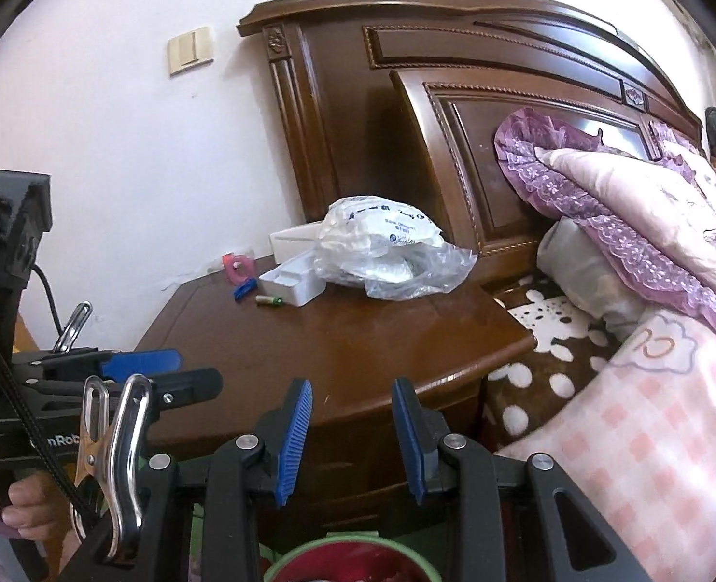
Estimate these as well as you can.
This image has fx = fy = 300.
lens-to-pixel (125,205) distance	438 millimetres
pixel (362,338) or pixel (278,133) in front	pixel (362,338)
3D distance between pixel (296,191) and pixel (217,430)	429 millimetres
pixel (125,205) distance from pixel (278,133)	336 millimetres
